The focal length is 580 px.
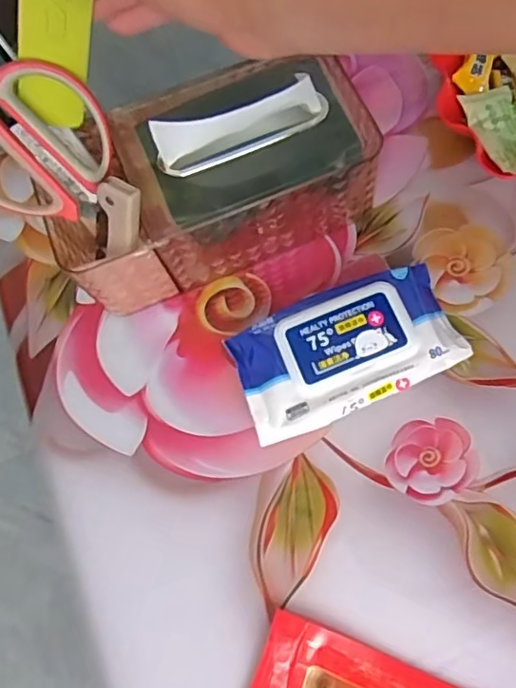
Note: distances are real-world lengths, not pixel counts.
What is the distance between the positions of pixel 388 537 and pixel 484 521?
6.6 cm

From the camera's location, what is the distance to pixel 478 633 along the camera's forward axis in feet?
1.226

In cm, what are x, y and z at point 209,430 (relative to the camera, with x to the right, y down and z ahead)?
(-3.4, 6.2, 43.3)

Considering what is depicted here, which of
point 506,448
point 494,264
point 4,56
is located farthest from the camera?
point 494,264

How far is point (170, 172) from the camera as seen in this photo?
0.405 metres

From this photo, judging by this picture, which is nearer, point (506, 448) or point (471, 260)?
point (506, 448)

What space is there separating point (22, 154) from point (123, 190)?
0.066 m

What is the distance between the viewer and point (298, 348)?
41.5 centimetres

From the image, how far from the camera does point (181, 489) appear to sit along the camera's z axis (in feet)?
1.388

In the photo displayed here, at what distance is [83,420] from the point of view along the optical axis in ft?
1.454

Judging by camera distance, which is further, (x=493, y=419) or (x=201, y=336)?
(x=201, y=336)

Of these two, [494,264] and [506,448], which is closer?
[506,448]

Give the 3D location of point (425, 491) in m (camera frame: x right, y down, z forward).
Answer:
(0.116, 0.102, 0.403)

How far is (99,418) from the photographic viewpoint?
44.2 cm

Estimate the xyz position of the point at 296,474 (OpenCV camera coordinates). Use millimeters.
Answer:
(28, 92, 417)

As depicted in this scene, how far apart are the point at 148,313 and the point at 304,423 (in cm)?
15.3

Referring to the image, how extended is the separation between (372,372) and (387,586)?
5.54 inches

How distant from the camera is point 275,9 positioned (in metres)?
0.259

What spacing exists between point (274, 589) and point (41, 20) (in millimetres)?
375

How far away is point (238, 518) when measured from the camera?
0.414 metres

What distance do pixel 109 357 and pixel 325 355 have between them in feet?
0.546

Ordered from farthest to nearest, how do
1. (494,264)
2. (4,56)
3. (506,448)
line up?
(494,264) > (506,448) > (4,56)

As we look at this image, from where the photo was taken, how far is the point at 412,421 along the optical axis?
418 mm
